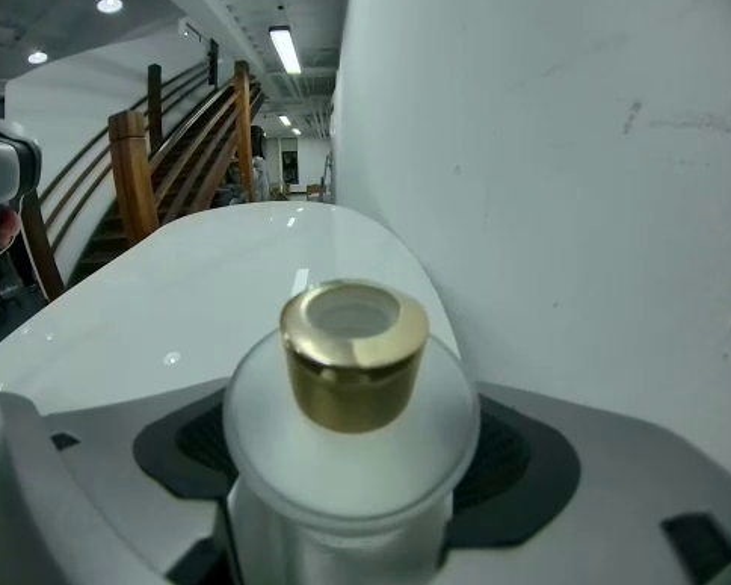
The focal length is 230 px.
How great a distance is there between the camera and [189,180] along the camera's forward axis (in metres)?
1.409

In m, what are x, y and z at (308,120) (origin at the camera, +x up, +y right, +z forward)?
(3.285, -1.021, 3.569)

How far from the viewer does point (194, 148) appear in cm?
134.1

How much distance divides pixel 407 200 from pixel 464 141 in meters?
0.177

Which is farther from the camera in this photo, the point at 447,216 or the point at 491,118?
the point at 447,216

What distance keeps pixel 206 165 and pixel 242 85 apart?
1.294 m

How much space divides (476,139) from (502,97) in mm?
44

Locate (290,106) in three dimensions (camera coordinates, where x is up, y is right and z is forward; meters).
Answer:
(3.393, -1.301, 3.250)

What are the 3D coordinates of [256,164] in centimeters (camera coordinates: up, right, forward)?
(201.9, -170.2, 300.8)

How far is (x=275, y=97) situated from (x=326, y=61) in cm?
128.7

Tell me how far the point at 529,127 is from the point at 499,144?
3.2cm

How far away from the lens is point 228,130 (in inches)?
82.10

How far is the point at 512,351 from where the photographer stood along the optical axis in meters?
0.150

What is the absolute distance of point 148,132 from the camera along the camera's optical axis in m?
1.935

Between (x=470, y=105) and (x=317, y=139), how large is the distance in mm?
4652

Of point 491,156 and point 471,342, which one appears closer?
point 491,156

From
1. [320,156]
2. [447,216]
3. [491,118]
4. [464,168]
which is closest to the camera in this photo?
[491,118]

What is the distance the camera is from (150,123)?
188.4 cm

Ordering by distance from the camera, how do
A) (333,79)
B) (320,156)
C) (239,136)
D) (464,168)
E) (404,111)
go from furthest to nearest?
(320,156) → (333,79) → (239,136) → (404,111) → (464,168)

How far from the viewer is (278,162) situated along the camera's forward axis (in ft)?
12.110

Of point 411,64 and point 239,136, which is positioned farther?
point 239,136

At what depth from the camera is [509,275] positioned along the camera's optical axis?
15.1 cm

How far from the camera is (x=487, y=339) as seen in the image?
0.593ft
